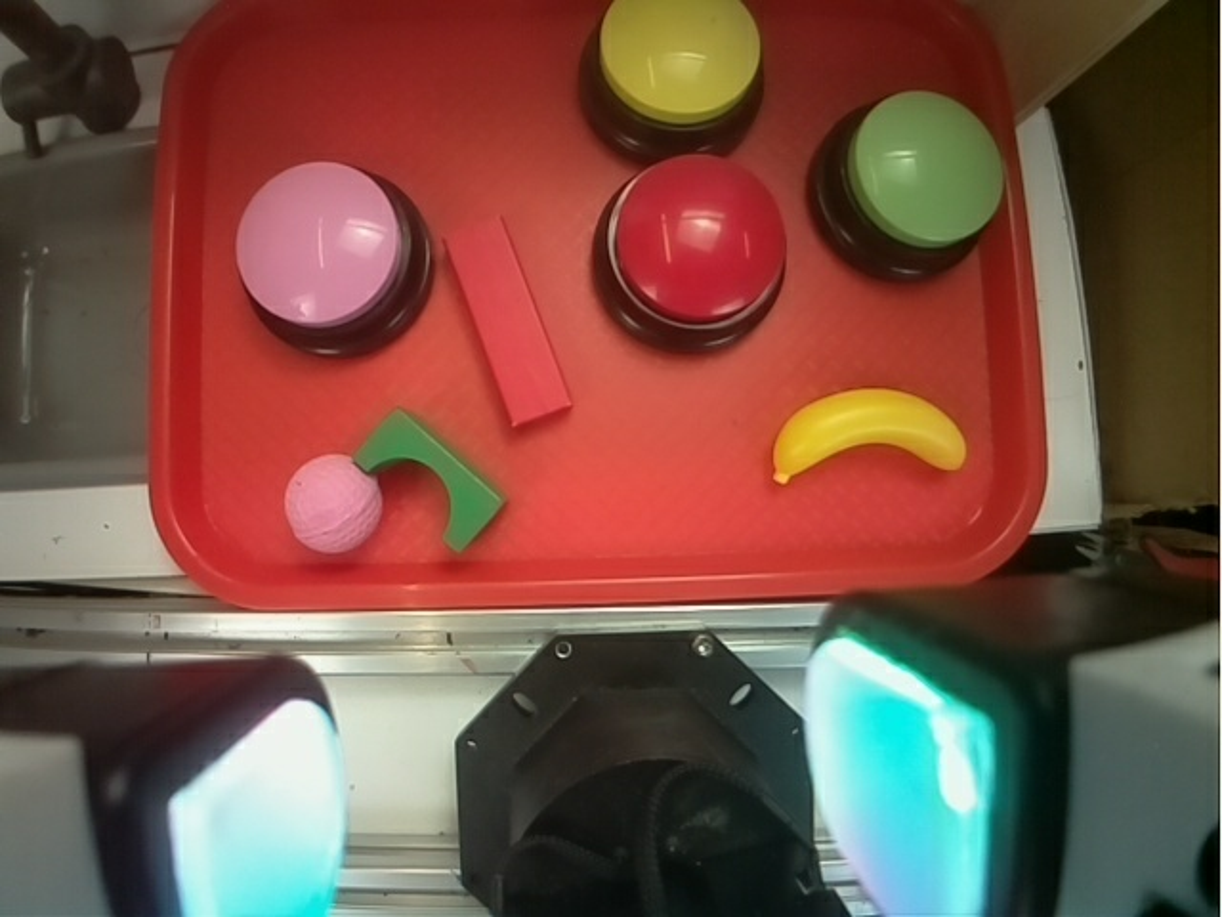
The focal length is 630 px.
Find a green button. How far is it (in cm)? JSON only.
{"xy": [921, 172], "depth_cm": 26.4}
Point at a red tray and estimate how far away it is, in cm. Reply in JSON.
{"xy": [631, 545], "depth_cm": 28.5}
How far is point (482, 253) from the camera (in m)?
0.273
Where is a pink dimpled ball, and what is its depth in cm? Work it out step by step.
Location: (335, 501)
Edges: (334, 455), (334, 554)
Apparent size = 554 - 455 = 99 px
Physical size: about 4.1 cm
Distance = focal length * physical size / apparent size = 630 * 4.1 / 99 = 26.1 cm
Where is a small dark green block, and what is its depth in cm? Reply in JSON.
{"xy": [443, 469], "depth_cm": 25.8}
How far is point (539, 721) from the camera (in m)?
0.260
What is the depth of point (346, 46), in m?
0.292
